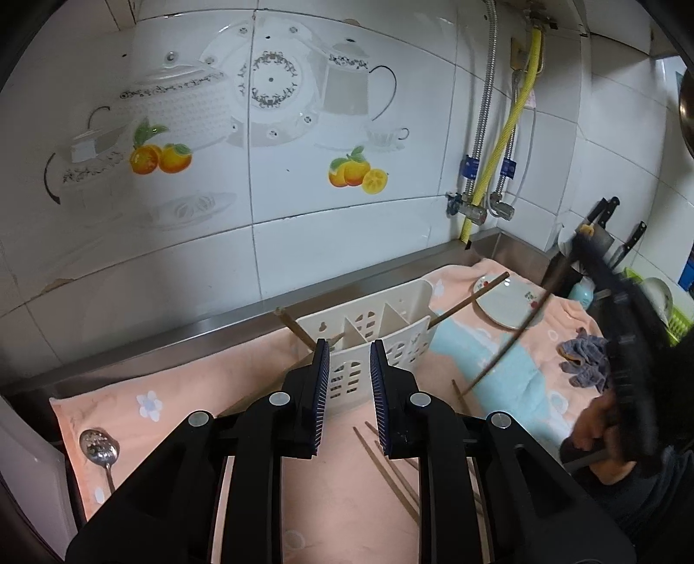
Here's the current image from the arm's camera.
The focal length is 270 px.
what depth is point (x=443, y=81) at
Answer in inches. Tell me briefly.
Looking through the camera, point (x=443, y=81) is about 13 in away.
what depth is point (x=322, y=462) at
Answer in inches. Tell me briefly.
Looking through the camera, point (x=322, y=462) is about 11 in away.
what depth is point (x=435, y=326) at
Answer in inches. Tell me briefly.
Looking through the camera, point (x=435, y=326) is about 14 in away.
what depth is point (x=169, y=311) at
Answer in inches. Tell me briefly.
Looking through the camera, point (x=169, y=311) is about 11 in away.
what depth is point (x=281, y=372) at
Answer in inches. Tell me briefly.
Looking through the camera, point (x=281, y=372) is about 14 in away.
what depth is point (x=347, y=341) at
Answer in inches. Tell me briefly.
Looking through the camera, point (x=347, y=341) is about 13 in away.
